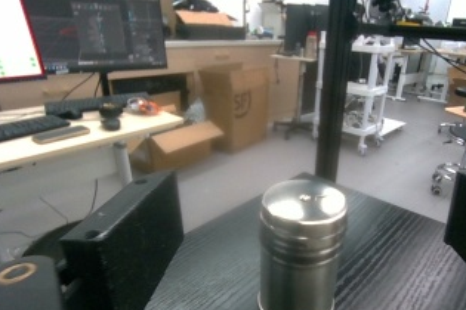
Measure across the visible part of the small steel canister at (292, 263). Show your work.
True size ≈ 3.6 cm
Edges: (261, 261), (338, 266)
Size in the image = √((338 - 261)² + (266 - 261)²) = 77 px
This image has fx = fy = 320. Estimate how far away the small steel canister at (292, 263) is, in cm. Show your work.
Distance = focal length · true size / size in the image = 320 · 3.6 / 77 = 15.0 cm
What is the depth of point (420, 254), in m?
0.24
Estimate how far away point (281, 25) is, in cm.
332.4
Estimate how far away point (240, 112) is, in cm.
251.2
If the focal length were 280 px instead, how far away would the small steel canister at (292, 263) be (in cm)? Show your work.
Distance = focal length · true size / size in the image = 280 · 3.6 / 77 = 13.1 cm
